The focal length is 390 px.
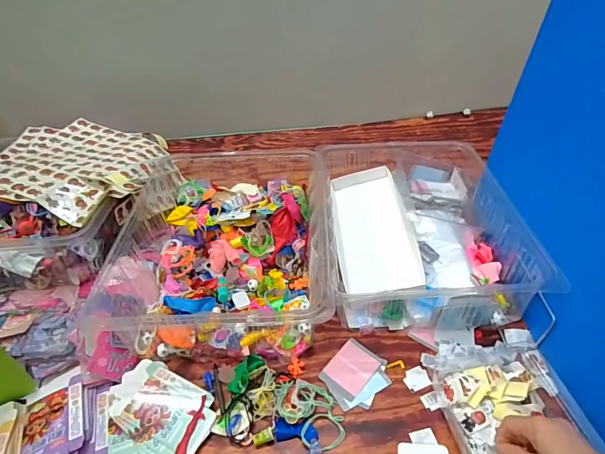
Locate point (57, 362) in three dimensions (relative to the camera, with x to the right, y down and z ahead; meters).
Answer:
(-0.386, 0.213, 0.622)

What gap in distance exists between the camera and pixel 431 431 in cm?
54.4

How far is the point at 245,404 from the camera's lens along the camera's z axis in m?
0.567

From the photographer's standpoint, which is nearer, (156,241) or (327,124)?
(156,241)

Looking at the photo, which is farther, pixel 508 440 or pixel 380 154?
pixel 380 154

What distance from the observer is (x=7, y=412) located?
555 millimetres

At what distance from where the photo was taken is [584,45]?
1.802 feet

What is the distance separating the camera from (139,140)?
951 mm

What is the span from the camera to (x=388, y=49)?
1259 mm

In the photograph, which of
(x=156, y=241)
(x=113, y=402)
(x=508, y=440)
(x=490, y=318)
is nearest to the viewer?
(x=508, y=440)

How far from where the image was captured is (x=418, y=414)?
55.8cm

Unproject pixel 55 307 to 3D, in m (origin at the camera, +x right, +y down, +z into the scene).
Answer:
(-0.434, 0.141, 0.694)

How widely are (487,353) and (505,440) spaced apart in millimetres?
167

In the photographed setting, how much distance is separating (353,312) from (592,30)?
0.539 m

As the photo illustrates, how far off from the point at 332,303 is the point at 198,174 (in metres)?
0.665

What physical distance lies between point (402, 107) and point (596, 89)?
2.757 ft

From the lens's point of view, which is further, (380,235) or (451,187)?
(451,187)

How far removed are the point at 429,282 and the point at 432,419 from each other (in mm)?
228

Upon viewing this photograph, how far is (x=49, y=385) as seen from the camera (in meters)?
0.603

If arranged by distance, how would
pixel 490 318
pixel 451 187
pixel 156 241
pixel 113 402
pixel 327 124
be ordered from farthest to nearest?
pixel 327 124 → pixel 451 187 → pixel 156 241 → pixel 490 318 → pixel 113 402

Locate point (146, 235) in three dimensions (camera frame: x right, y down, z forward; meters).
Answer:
(-0.289, 0.016, 0.733)

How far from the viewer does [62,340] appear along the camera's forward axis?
640mm

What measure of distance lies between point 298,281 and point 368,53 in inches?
33.56
